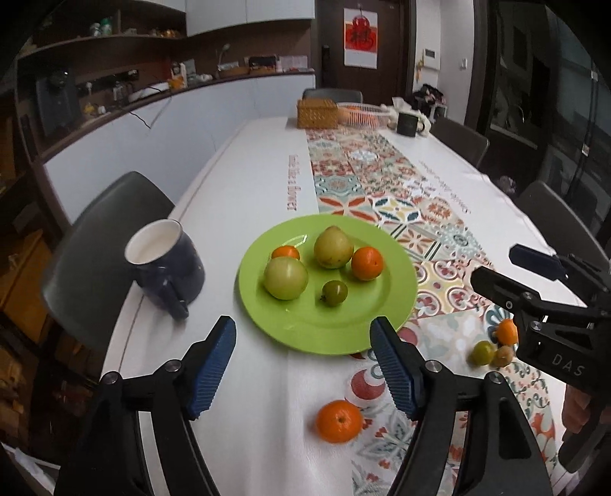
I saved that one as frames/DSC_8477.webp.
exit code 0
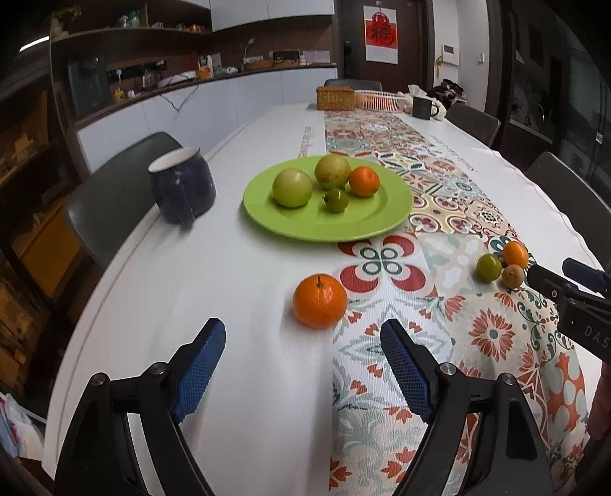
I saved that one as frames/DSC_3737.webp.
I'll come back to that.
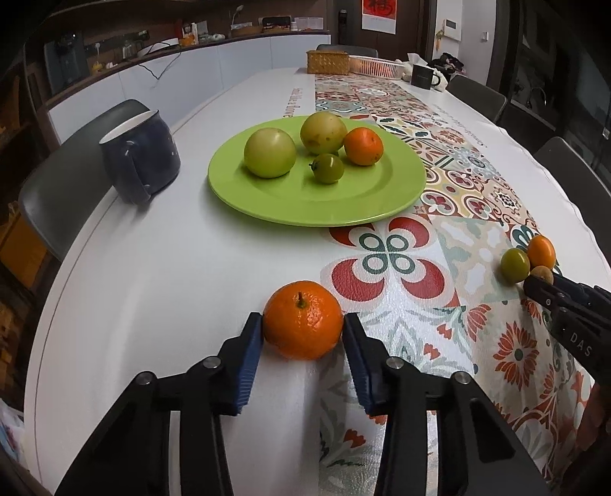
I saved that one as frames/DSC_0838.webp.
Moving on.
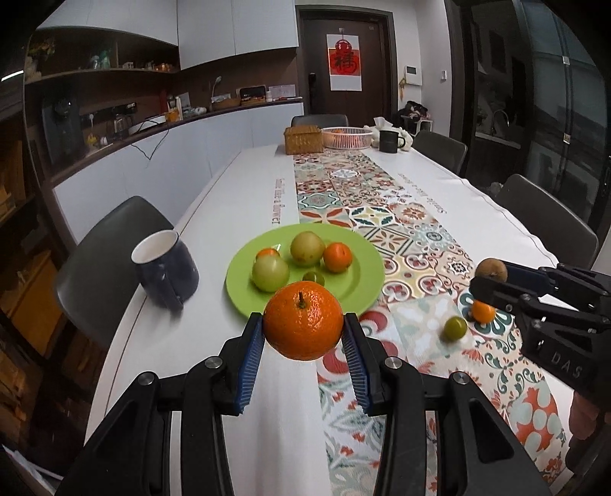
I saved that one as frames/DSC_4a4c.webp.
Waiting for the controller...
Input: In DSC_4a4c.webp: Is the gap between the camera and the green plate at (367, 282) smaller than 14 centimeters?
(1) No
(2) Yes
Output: 1
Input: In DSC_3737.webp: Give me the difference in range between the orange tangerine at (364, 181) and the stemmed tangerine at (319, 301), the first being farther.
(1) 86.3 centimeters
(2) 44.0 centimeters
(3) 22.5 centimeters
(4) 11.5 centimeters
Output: 4
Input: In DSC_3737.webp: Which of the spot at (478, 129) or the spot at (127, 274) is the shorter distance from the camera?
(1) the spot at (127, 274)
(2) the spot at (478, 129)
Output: 1
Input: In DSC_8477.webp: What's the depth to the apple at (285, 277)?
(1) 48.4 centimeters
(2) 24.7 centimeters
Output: 2
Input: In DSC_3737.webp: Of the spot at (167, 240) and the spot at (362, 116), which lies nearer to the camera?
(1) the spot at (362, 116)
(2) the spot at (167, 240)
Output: 2
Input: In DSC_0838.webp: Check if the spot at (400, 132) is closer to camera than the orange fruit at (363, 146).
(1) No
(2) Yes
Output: 1
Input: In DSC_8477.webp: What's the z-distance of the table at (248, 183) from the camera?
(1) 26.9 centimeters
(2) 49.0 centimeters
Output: 2
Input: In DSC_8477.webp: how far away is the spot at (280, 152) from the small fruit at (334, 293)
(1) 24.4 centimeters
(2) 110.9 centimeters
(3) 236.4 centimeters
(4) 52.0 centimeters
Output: 4
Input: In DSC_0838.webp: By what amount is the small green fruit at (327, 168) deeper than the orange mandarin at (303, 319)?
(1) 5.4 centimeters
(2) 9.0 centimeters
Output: 2
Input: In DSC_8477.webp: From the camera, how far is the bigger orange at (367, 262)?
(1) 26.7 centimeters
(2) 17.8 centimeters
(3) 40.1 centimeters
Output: 1
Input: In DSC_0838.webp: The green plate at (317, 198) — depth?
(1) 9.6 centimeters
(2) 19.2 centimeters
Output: 2
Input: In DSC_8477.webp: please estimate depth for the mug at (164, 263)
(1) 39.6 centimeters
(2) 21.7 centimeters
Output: 2
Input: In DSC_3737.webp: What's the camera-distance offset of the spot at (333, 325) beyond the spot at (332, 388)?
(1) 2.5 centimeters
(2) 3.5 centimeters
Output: 2
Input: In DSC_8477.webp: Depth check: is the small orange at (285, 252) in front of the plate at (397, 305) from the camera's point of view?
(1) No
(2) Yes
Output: 1
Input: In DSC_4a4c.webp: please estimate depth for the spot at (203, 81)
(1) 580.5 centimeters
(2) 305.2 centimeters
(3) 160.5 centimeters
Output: 3
